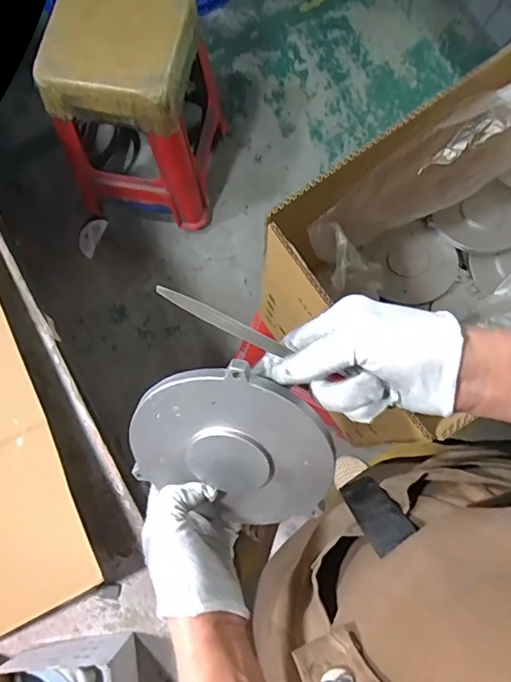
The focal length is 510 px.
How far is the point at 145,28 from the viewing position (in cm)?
115.8

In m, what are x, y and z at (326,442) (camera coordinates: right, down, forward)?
(0.046, 0.066, 0.333)

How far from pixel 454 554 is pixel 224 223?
4.772 ft

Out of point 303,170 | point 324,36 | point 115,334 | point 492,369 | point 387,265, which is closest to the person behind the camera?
point 492,369

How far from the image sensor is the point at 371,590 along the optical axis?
0.870 ft

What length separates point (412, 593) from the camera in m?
0.237

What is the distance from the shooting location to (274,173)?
167.2 cm

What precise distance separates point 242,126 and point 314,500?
63.50 inches

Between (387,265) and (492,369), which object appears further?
(387,265)

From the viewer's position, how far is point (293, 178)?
1653 mm

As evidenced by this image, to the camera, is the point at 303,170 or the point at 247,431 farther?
the point at 303,170

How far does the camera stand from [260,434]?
0.342m

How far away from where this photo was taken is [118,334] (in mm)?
1485

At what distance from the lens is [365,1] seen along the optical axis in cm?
201.8

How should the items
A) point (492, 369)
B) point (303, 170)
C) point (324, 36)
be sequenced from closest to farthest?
1. point (492, 369)
2. point (303, 170)
3. point (324, 36)

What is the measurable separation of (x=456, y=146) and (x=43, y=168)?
4.290ft

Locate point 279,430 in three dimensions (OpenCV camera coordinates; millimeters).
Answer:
(16, 59, 336)

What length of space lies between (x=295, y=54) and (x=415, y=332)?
6.163 feet

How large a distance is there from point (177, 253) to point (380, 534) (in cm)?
131.2

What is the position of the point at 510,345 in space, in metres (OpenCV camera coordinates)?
(0.144, 0.003, 0.296)

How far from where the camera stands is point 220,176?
1655mm

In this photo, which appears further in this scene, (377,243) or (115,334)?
(115,334)

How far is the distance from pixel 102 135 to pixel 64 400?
1.123 m
